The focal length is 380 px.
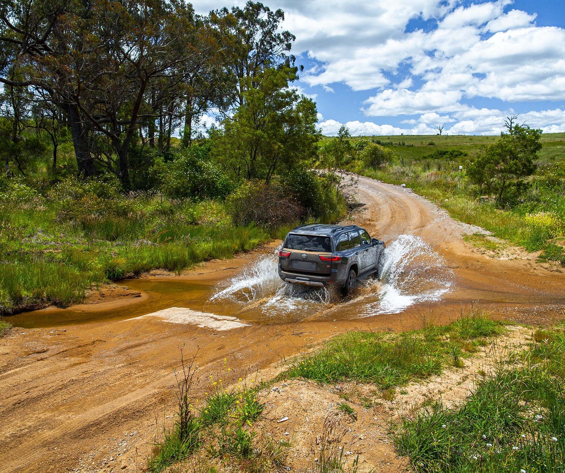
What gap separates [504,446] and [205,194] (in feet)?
59.4

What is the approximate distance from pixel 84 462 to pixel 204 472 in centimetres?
126

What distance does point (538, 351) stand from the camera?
17.9 ft

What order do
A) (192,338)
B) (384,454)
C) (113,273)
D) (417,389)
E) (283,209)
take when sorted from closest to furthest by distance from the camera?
(384,454), (417,389), (192,338), (113,273), (283,209)

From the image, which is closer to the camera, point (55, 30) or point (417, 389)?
point (417, 389)

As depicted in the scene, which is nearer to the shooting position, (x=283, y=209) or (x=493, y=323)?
(x=493, y=323)

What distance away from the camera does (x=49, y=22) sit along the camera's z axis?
778 inches

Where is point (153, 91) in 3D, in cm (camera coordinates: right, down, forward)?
(-843, -947, 2473)

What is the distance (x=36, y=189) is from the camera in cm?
1723

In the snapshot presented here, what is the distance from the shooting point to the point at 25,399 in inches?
184

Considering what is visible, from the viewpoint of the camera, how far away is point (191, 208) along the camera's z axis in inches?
689

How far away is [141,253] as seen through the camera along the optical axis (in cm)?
1227

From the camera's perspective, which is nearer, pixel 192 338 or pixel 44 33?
pixel 192 338

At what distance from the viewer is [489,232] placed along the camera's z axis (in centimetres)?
1709

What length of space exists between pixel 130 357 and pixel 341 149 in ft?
60.8

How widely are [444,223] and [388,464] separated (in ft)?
58.3

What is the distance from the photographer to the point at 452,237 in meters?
17.1

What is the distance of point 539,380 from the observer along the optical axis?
175 inches

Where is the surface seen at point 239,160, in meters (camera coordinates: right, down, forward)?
(-2.37, -4.22, 21.00)

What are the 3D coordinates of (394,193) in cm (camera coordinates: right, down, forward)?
(824, -321, 2794)

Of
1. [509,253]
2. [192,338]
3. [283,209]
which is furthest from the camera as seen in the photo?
[283,209]

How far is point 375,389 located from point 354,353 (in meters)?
0.99

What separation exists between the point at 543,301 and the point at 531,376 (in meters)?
6.59
